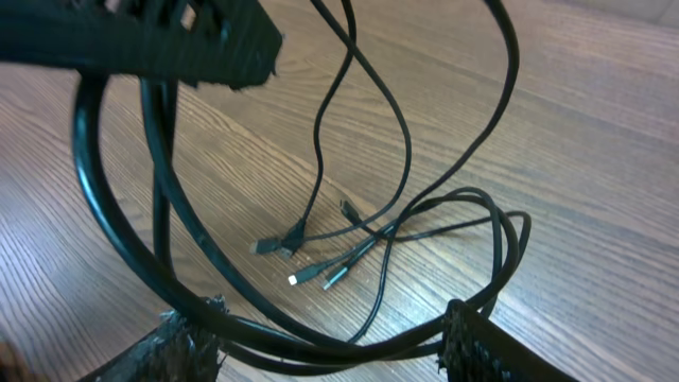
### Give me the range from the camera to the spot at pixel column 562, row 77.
Roughly 0.391 m

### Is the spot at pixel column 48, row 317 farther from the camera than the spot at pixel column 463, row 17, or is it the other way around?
The spot at pixel column 463, row 17

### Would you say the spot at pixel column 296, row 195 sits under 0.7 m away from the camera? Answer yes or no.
Yes

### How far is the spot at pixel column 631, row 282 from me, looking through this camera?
Roughly 0.291 m

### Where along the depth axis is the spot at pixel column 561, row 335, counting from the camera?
Roughly 0.284 m

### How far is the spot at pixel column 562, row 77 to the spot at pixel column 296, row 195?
Roughly 0.332 m

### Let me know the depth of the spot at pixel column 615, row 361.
Roughly 0.270 m

